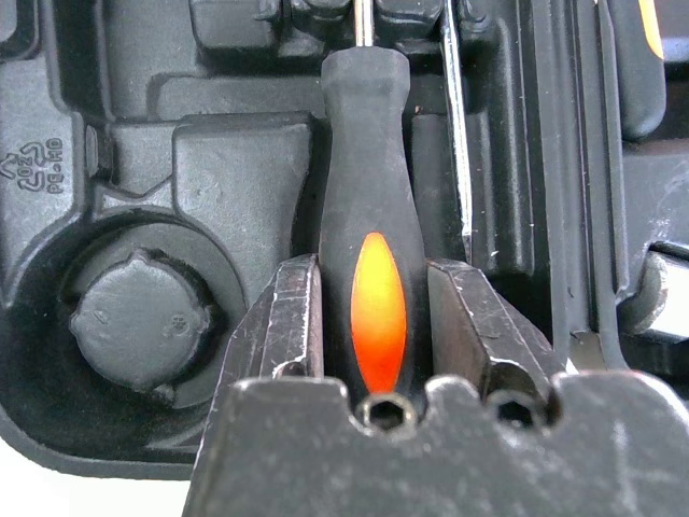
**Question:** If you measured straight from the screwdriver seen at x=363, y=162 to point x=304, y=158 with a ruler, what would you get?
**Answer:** About 0.020 metres

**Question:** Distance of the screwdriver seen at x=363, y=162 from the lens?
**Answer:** About 0.092 metres

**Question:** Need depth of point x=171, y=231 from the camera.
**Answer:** About 0.110 metres

